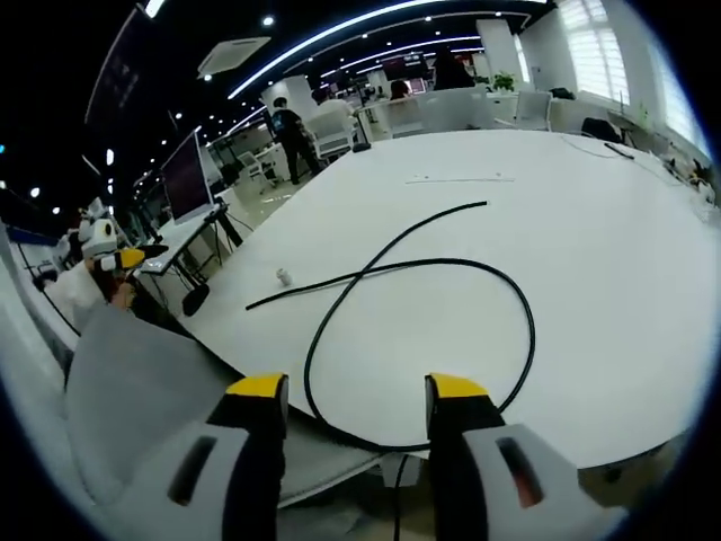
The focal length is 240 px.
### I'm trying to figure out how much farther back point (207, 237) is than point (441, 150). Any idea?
50.9 inches

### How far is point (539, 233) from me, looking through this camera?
12.2 inches

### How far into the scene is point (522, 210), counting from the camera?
14.5 inches

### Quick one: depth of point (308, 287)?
15.7 inches

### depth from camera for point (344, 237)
19.5 inches

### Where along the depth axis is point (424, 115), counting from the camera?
48.1 inches

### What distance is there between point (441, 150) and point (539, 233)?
22.8 inches

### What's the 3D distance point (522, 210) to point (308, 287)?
16.8 inches

